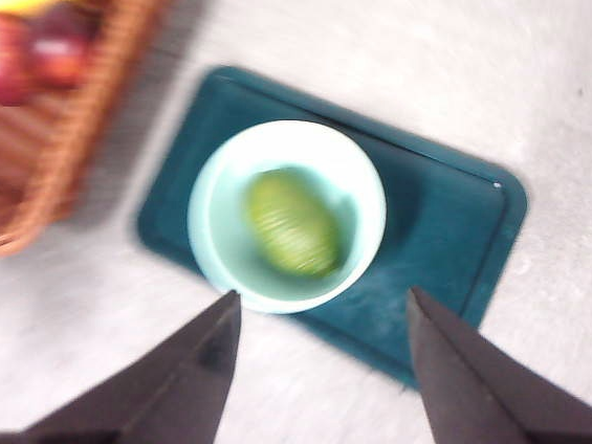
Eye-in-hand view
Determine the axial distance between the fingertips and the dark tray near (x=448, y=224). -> approx. 19.4cm
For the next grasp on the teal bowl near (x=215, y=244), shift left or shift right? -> left
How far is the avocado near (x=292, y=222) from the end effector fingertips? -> approx. 17.6cm
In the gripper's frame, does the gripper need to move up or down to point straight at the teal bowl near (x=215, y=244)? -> down
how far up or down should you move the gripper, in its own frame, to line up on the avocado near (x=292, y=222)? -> down by 5.4cm
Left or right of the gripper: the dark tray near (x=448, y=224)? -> right
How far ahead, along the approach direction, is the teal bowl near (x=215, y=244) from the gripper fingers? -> approx. 17.2cm
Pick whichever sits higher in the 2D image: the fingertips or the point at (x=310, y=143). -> the point at (x=310, y=143)
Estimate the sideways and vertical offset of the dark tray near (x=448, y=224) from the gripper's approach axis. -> right by 8.8cm and down by 6.9cm
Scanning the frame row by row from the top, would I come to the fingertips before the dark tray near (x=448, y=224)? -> no
